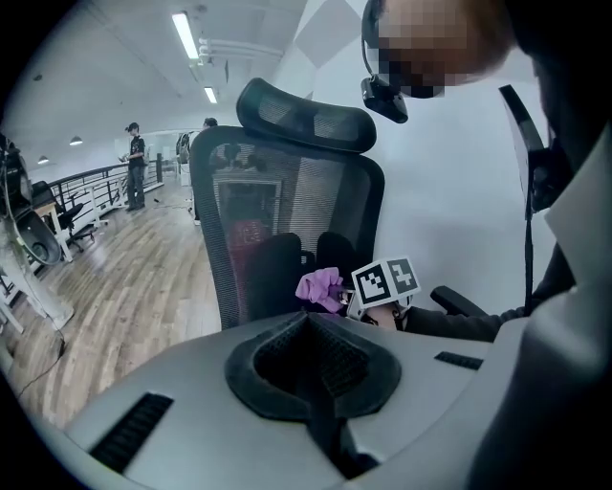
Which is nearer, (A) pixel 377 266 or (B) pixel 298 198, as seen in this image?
(A) pixel 377 266

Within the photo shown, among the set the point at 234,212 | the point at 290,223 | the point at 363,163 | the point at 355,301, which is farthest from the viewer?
the point at 363,163

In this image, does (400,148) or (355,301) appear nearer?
(355,301)

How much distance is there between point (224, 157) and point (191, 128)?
5151 millimetres

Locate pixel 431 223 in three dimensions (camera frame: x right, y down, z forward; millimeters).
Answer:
(380, -57, 357)

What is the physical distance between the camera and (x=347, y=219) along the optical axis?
417 millimetres

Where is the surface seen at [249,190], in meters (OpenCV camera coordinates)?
(-0.125, -0.112, 0.293)

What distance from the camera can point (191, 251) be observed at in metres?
1.367

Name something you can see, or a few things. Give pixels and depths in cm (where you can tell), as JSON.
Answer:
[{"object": "hall", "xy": [133, 162]}, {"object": "headrest", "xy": [307, 111], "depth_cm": 29.6}, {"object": "cloth", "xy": [320, 284], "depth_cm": 35.1}]

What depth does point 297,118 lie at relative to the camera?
294mm

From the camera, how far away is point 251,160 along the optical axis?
28.6 cm

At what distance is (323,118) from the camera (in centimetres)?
31.4

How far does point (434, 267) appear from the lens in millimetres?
350

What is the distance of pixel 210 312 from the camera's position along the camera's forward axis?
83.6 centimetres

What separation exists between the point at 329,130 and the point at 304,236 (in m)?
0.295

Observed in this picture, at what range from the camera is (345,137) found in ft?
1.123

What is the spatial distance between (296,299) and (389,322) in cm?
23.1

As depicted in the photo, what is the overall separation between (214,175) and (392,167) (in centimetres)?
56.8
